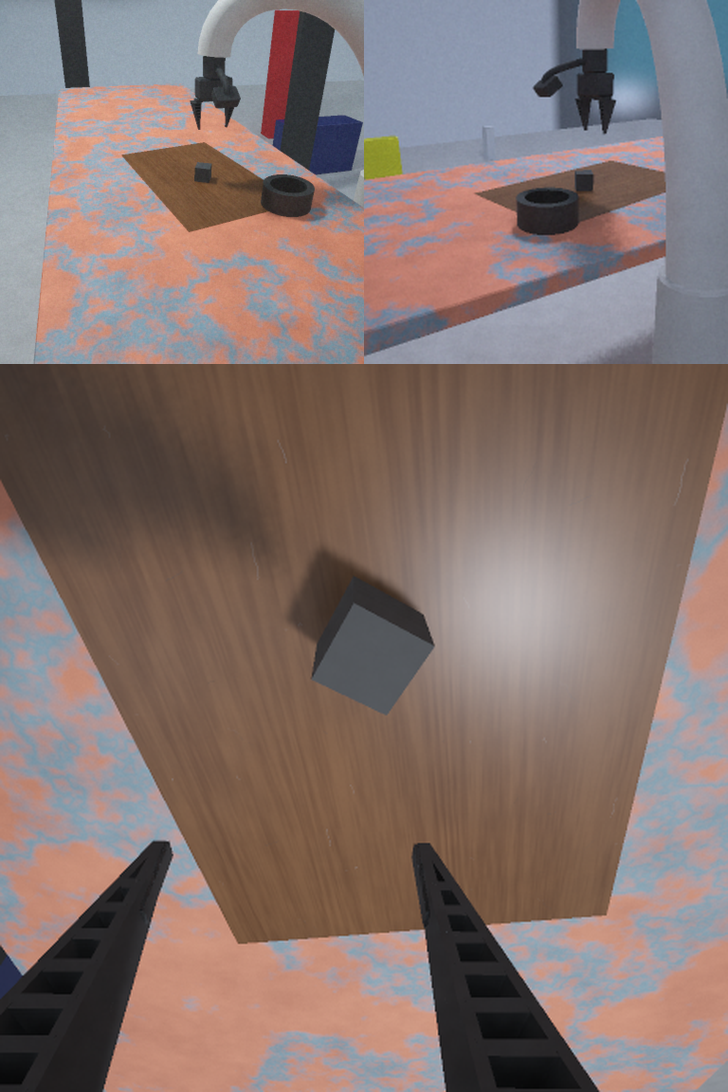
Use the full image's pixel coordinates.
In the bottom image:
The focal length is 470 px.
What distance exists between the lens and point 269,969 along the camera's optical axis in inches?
14.93

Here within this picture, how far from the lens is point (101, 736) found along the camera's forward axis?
0.250 m

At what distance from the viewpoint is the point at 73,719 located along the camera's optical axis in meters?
0.244

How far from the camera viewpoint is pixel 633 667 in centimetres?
23.6

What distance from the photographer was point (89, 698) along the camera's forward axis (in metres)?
0.237

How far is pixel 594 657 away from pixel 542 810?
0.098 metres

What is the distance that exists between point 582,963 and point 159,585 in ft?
1.312

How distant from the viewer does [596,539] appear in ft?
0.667

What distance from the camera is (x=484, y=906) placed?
1.102 ft

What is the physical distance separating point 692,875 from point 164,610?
35.8cm

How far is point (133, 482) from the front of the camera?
0.606ft

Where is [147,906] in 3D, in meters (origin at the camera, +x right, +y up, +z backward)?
(-0.049, -0.041, -0.103)

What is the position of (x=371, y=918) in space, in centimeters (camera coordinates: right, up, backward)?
(0.4, -14.1, -34.3)
